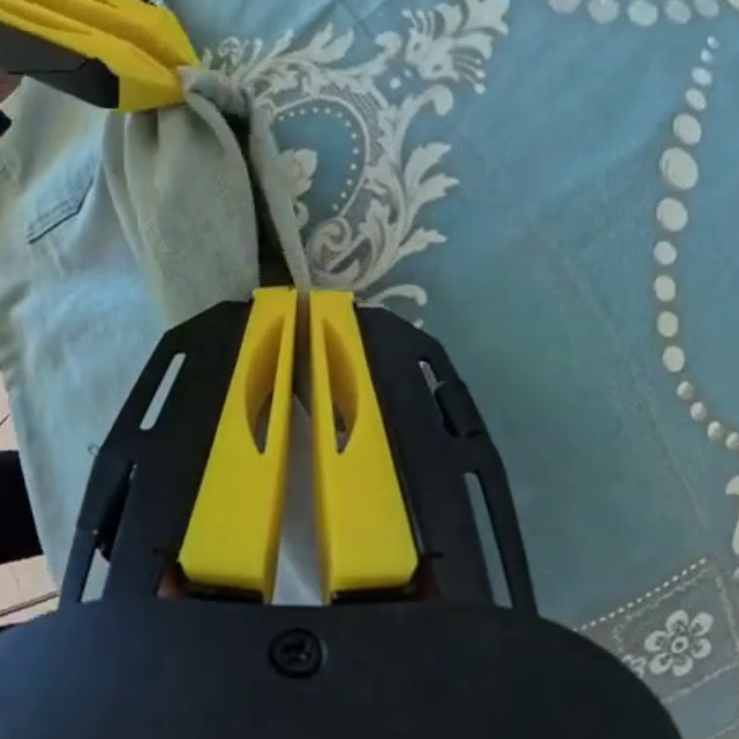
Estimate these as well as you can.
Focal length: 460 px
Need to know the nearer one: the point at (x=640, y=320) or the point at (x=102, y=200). the point at (x=640, y=320)
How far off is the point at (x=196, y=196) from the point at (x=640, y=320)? roughly 0.155 m
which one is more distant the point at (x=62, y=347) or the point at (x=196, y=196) the point at (x=62, y=347)
